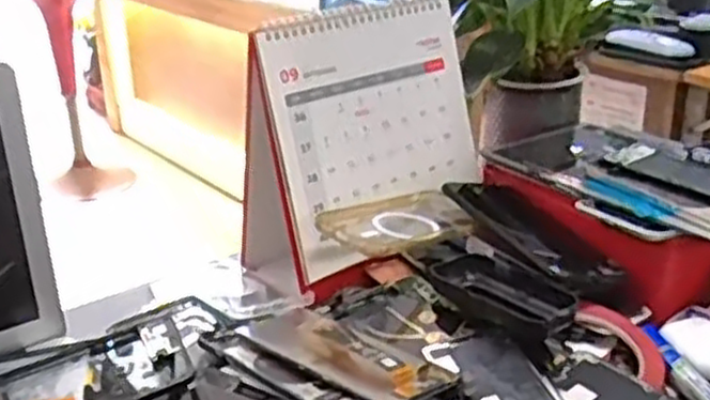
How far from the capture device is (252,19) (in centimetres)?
253.8

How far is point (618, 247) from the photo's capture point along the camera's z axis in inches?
25.67

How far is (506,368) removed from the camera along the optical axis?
0.57 meters

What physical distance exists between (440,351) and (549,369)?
7.5 centimetres

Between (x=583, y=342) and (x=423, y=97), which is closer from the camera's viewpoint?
(x=583, y=342)

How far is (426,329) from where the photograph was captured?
614 mm

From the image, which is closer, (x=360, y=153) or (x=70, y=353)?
(x=70, y=353)

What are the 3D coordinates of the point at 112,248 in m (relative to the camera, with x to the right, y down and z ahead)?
(-0.828, 0.166, 2.873)

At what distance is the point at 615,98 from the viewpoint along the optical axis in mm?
1580

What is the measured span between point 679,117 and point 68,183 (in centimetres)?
202.0

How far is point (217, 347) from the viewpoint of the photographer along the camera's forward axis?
59.0 cm

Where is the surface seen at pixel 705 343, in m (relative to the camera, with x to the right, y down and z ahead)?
(0.254, 0.104, 0.618)

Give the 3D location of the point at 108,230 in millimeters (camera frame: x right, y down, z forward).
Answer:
(-841, 104, 2869)

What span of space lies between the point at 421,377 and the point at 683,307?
0.23 m

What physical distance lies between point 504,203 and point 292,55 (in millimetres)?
227

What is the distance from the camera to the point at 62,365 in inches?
22.17

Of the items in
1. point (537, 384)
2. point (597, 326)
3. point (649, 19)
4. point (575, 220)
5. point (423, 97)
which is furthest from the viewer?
point (649, 19)

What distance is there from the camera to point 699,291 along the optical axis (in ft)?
2.11

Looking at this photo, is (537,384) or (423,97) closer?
(537,384)

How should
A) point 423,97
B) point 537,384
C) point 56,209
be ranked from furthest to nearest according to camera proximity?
1. point 56,209
2. point 423,97
3. point 537,384

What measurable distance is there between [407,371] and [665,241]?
0.736 ft

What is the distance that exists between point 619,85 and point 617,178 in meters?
0.92

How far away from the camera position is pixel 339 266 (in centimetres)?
68.9
